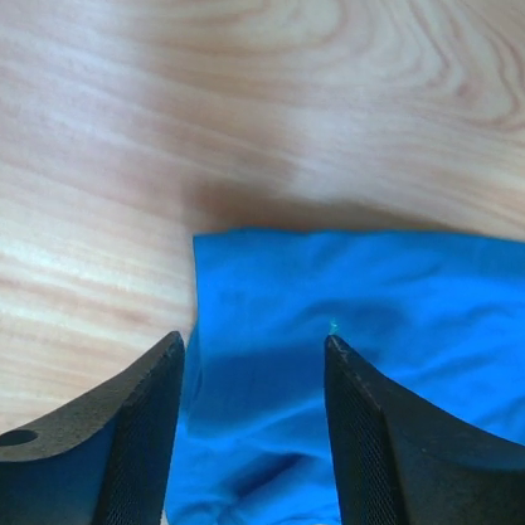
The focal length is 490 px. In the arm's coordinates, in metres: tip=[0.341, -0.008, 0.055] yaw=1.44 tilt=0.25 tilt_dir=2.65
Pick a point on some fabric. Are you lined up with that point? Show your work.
Fabric: at (523, 339)
Where the gripper would land: (245, 285)
Gap right in the picture ~ 0.118 m
Gap up in the picture ~ -0.037 m
Picture right, in the arm's axes = (cos(yaw), sin(yaw)) = (cos(1.44), sin(1.44)) = (0.130, 0.991)
Picture up, in the arm's axes = (-sin(yaw), cos(yaw)) = (-0.991, 0.130)
Move = gap right * picture right + gap up * picture up = 0.118 * (0.130, 0.991) + (-0.037) * (-0.991, 0.130) = (0.052, 0.112) m
New position = tip + move = (0.341, -0.008) + (0.052, 0.112) = (0.393, 0.104) m
Distance to move = sqrt(0.052**2 + 0.112**2) = 0.123 m
Lined up (within 0.02 m)? 0.123 >= 0.02, so no
